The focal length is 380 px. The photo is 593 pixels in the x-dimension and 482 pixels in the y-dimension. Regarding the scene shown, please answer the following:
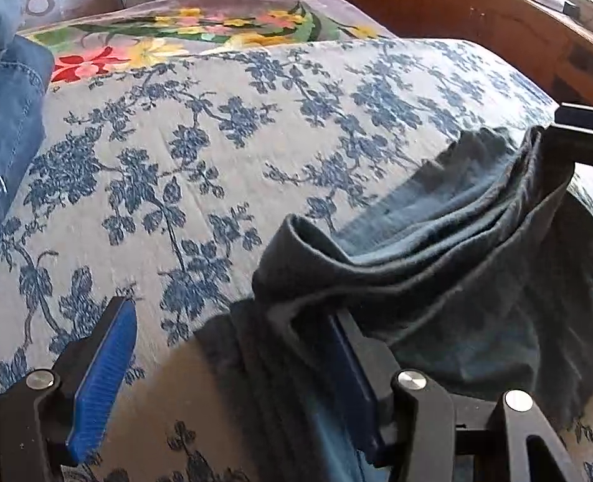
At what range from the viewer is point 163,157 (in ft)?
0.666

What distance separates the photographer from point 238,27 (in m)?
0.961

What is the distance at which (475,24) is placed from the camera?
47.53 inches

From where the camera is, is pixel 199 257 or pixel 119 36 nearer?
pixel 199 257

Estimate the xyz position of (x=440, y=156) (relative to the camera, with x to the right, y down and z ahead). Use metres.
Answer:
(0.094, -0.052, 0.233)

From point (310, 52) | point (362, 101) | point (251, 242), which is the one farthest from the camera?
point (310, 52)

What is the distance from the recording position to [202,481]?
0.112 meters

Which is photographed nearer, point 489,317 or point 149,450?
point 149,450

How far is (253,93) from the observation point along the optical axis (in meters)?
0.254

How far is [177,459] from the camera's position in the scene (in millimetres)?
115

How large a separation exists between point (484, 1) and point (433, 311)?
1497mm

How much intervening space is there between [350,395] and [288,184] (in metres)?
0.135

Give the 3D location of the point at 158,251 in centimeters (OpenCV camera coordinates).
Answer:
(-6.1, 0.5, 16.6)

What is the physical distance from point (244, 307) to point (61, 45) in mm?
1055

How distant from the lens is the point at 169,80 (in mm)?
256

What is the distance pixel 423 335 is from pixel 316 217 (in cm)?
8.0

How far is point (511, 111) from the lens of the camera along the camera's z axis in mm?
301
